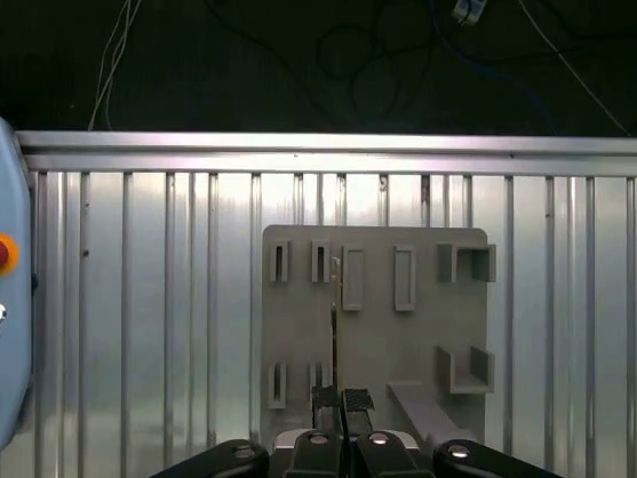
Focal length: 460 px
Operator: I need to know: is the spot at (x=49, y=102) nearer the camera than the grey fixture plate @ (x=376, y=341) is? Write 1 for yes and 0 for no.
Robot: 0
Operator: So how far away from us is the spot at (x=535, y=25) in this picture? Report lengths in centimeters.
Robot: 128.9cm
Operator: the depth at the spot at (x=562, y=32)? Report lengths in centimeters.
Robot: 129.3cm
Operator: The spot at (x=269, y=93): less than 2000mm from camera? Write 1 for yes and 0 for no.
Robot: 1
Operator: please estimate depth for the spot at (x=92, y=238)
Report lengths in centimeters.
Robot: 41.6cm
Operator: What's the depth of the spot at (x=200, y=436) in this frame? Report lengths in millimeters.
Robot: 418mm
